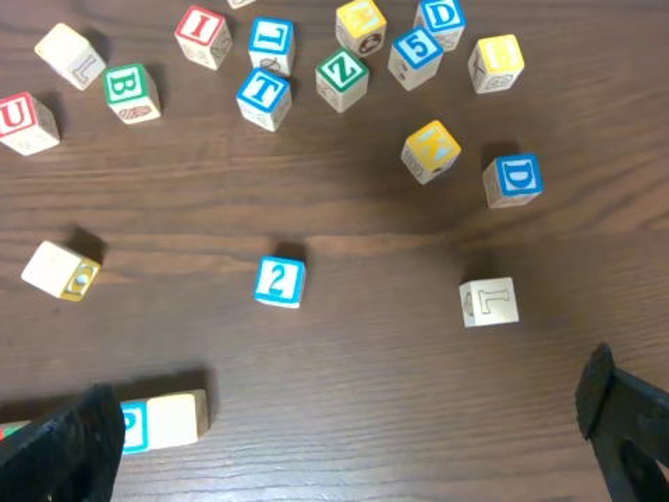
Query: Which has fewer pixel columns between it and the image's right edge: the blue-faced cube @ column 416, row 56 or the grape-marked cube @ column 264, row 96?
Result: the blue-faced cube
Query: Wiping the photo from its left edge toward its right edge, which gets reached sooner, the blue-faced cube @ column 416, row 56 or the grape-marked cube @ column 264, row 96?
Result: the grape-marked cube
